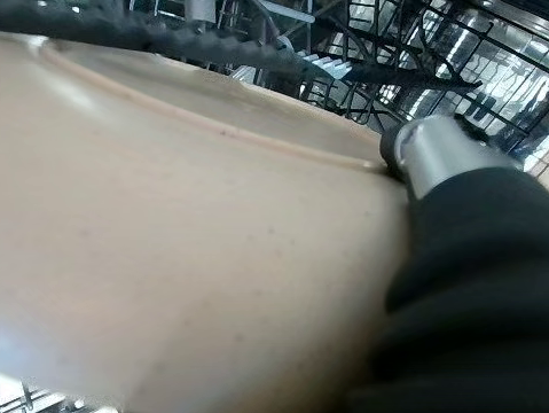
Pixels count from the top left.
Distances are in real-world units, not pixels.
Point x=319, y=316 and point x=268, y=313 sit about 0.4 in from each other.
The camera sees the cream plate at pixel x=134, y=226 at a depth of 2.7 in.
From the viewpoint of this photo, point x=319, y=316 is 2.8 in away.
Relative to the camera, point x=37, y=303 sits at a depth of 2.5 in.
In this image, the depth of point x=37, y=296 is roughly 2.5 in.
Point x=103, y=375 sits 2.6 in from the camera.
